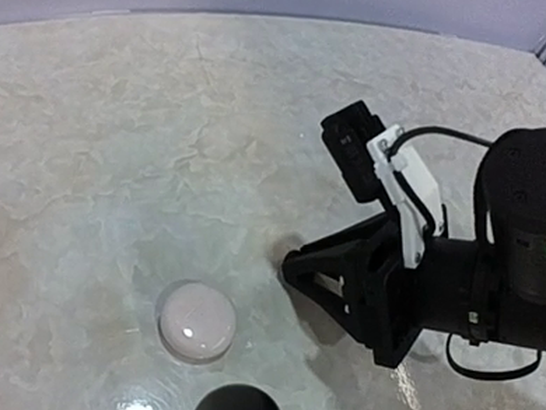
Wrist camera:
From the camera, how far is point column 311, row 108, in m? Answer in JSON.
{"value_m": 0.468}

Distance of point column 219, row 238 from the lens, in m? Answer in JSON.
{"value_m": 0.347}

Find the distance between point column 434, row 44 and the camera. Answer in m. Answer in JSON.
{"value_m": 0.653}

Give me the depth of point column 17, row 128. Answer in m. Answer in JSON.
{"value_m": 0.349}

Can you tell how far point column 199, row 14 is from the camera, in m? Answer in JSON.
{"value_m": 0.510}

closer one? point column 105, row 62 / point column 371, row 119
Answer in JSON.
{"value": "point column 371, row 119"}

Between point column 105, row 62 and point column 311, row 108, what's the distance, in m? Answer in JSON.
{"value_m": 0.205}

